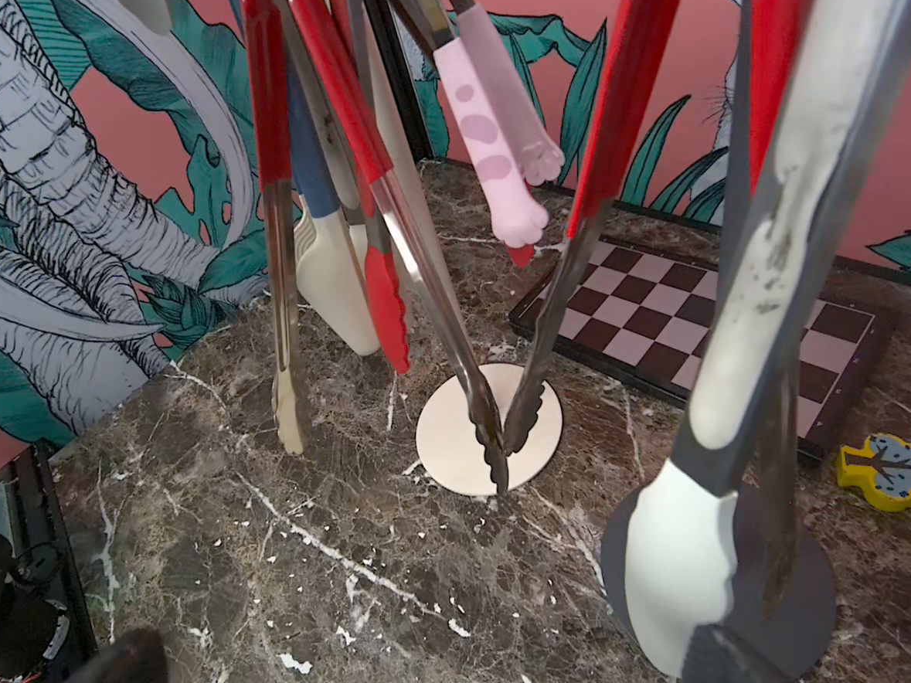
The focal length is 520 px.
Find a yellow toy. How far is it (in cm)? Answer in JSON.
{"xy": [894, 470], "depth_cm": 35.1}
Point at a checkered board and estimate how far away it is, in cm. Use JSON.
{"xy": [636, 325], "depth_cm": 48.1}
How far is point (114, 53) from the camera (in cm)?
61.0
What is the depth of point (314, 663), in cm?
40.9
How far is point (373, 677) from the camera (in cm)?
38.9
